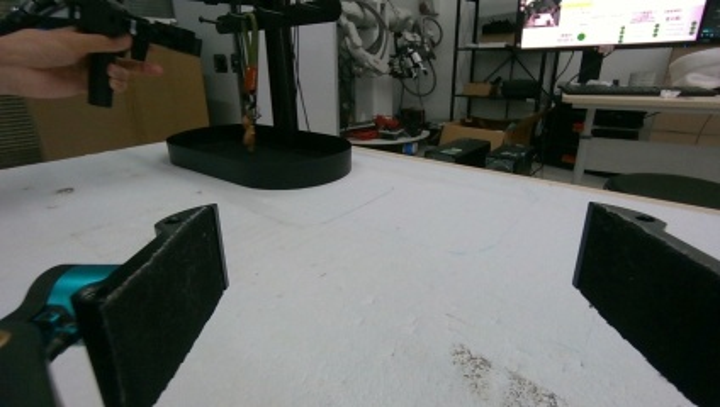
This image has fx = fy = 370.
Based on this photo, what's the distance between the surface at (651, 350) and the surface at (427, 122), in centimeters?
335.4cm.
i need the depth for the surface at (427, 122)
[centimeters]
329.0cm.
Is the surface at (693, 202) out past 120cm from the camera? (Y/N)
N.
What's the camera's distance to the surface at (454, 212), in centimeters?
33.4cm.
